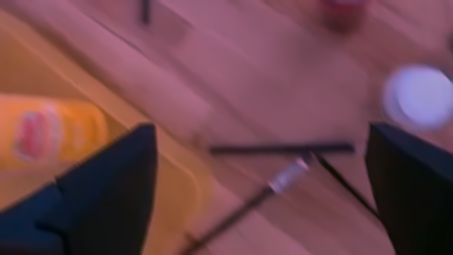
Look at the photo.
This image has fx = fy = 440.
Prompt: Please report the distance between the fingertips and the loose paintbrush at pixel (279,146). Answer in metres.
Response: About 0.222 metres

